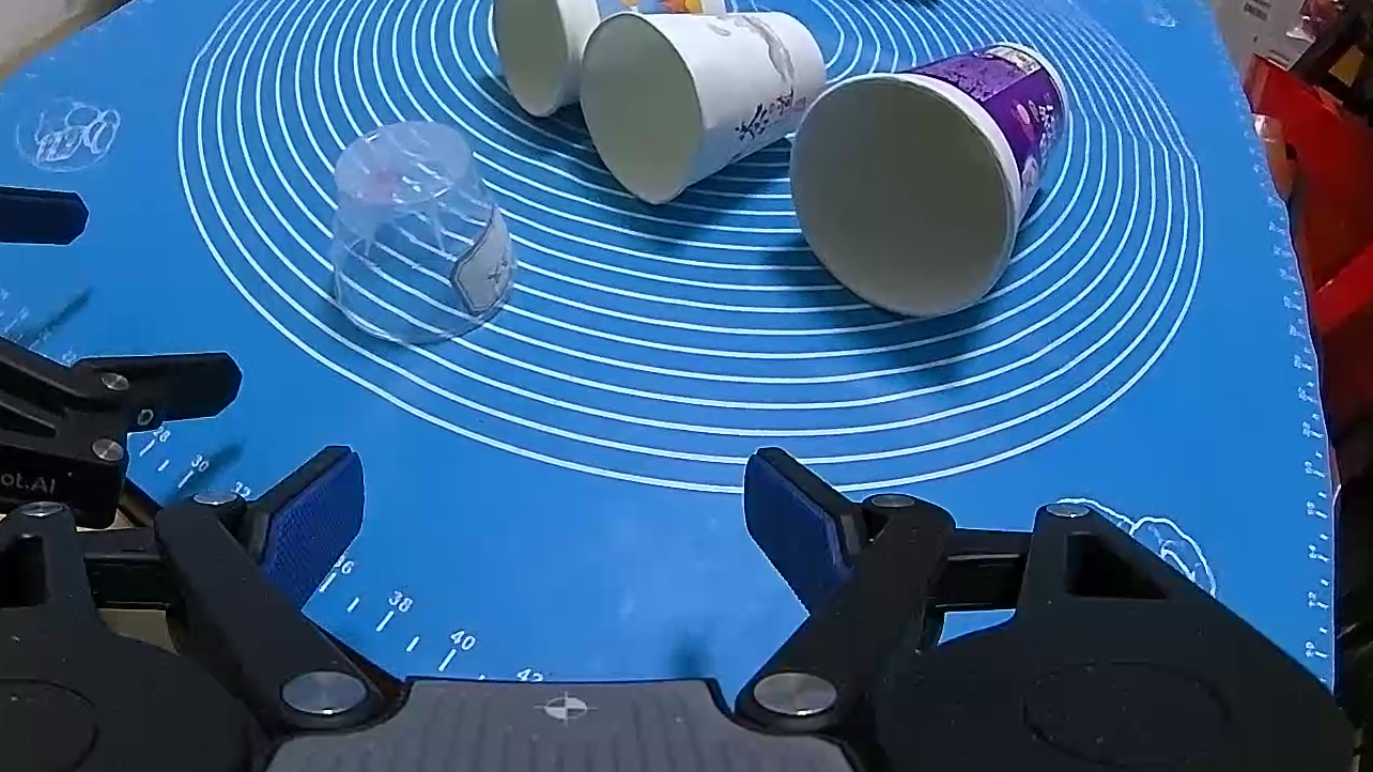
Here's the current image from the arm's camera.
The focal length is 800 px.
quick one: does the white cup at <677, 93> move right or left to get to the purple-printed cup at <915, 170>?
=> right
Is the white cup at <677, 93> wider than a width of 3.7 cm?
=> Yes
